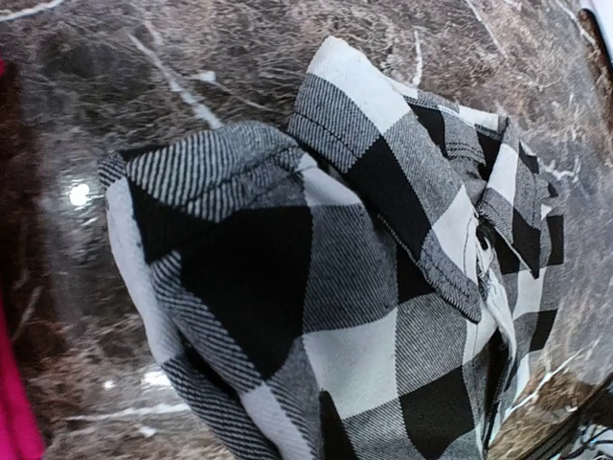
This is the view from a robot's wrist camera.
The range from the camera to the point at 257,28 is 0.150 m.
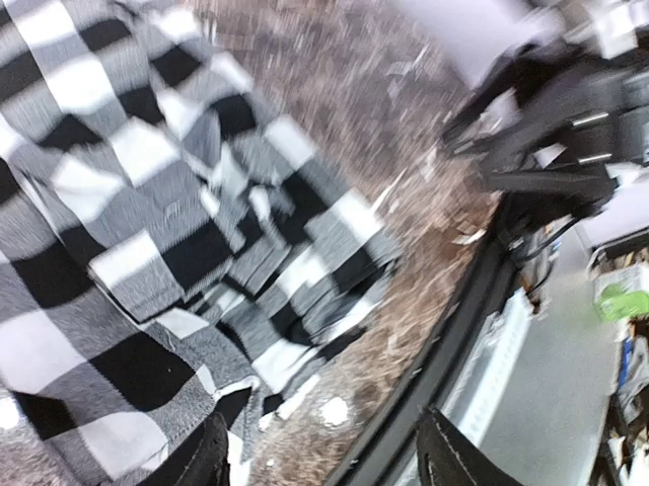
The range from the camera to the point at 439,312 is 0.302 m.
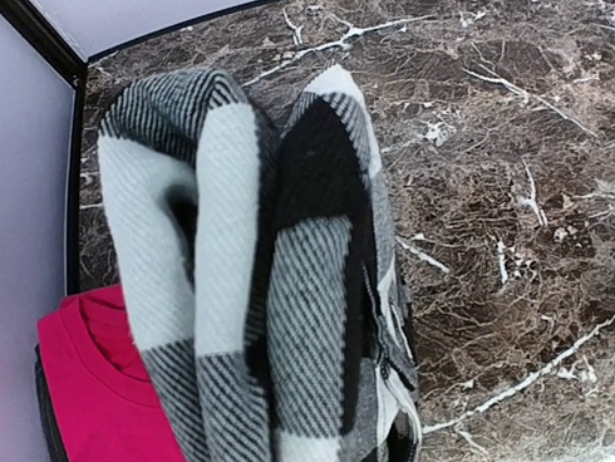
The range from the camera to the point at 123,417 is 0.317 m.
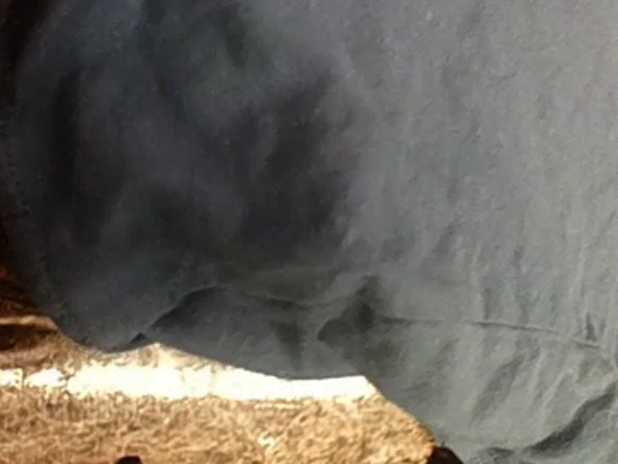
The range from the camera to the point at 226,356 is 0.152 m.
